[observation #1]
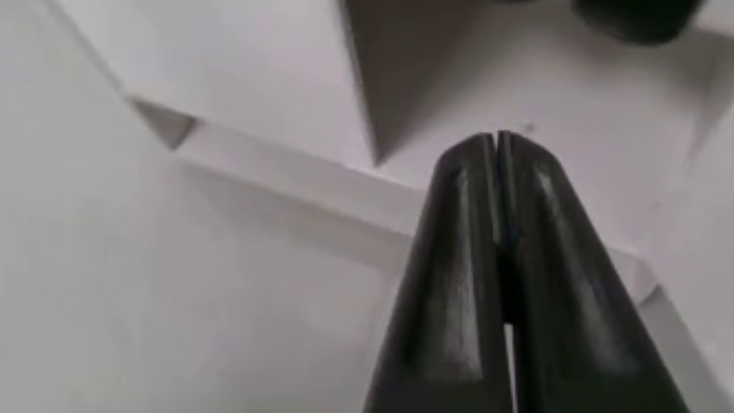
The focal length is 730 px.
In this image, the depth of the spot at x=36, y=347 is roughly 74.1 cm.
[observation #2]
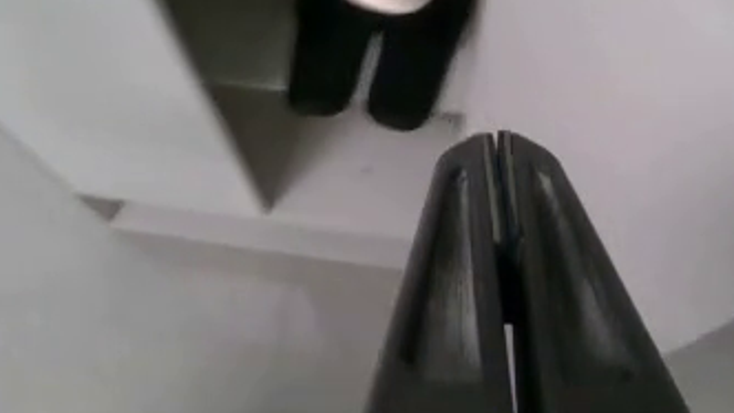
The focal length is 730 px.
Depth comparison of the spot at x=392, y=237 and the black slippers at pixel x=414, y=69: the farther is the spot at x=392, y=237.
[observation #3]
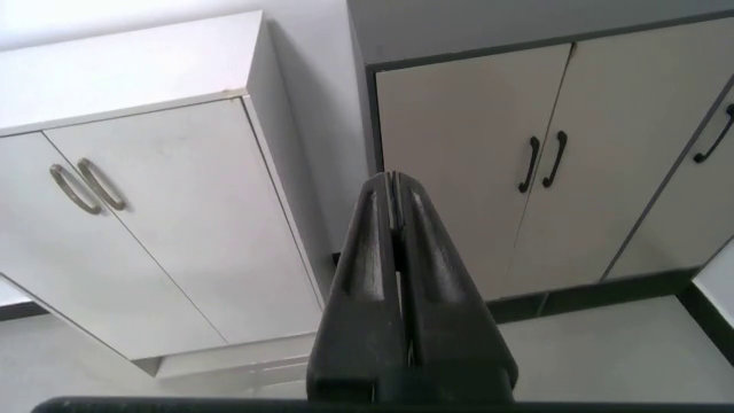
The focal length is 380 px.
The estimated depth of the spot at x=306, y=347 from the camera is 93.0 cm.
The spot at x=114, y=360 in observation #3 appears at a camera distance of 93.9 cm.
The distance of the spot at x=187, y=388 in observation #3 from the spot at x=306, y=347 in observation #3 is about 29.6 cm.
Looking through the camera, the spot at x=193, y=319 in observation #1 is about 72.8 cm away.
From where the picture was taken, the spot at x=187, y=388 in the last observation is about 89.3 cm away.
